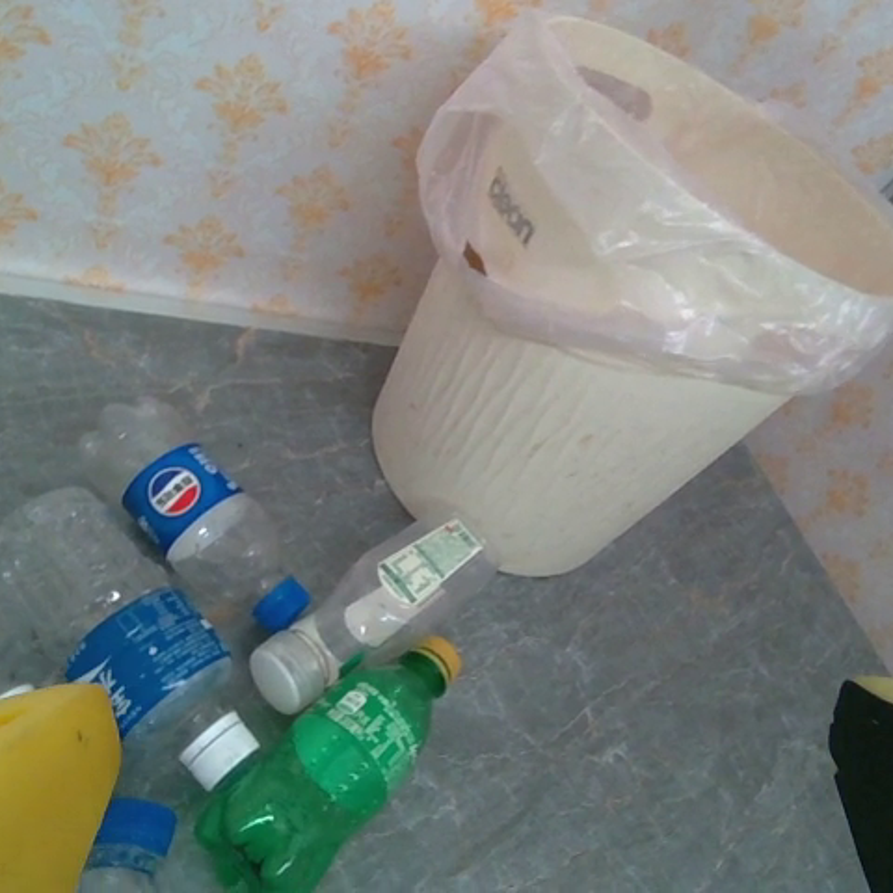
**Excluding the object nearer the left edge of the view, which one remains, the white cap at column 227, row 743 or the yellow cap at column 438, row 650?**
The yellow cap.

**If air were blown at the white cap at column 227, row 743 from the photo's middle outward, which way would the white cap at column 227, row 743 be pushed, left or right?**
Left.

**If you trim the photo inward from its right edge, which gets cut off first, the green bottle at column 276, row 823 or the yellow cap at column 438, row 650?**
The yellow cap.

